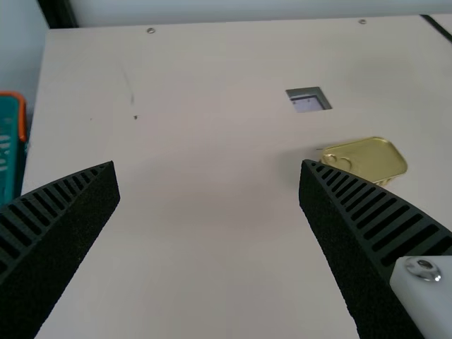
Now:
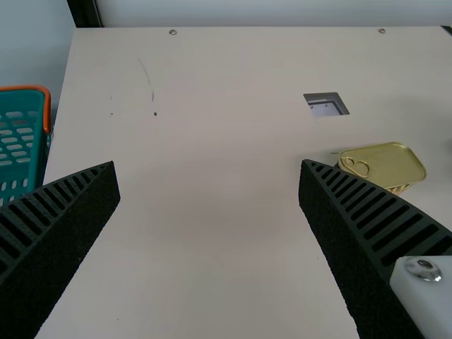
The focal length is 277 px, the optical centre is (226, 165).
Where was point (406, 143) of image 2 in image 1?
[387, 137]
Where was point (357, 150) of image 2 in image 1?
[339, 146]
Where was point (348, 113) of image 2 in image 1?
[331, 107]
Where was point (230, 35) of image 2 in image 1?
[210, 32]
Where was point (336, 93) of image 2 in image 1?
[318, 88]
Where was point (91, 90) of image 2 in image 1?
[68, 94]
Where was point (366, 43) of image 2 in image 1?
[347, 35]
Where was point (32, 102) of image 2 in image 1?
[7, 109]
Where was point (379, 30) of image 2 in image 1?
[360, 21]
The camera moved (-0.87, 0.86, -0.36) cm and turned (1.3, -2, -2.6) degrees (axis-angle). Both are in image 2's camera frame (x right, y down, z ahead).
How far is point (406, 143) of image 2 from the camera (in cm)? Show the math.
Match in image 1: (387, 137)
Lens distortion: small
With the camera's turn undone = (387, 137) rotated by (-1.3, 2, 2.6) degrees = (401, 150)
Shift in y = 150 - 143 = 7 px, too small to triangulate
Depth ≈ 40.3 cm
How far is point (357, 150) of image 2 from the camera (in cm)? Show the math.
Match in image 1: (339, 146)
Lens distortion: small
With the camera's turn undone = (339, 146) rotated by (-1.3, 2, 2.6) degrees = (351, 158)
Shift in y = 158 - 150 = 8 px, too small to triangulate
Depth ≈ 31.8 cm
